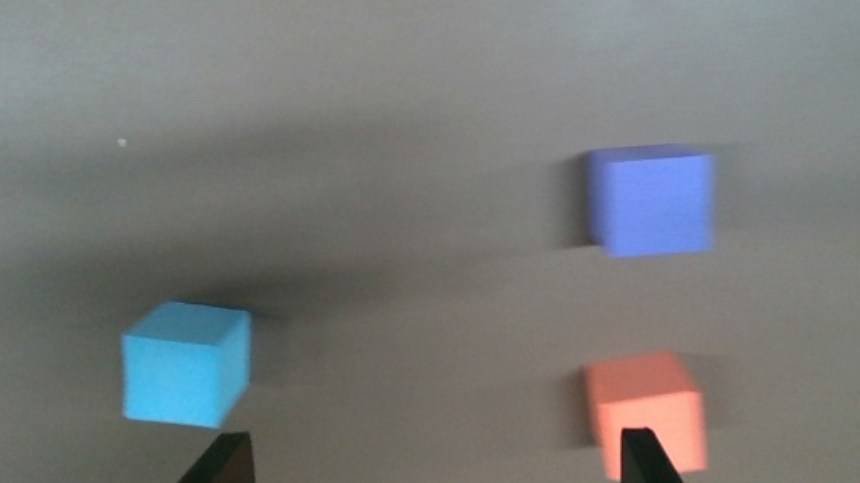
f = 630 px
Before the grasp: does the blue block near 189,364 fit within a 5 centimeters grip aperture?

No.

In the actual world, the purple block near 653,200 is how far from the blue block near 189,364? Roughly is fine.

31 centimeters.

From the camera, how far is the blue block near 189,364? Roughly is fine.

40 centimeters.

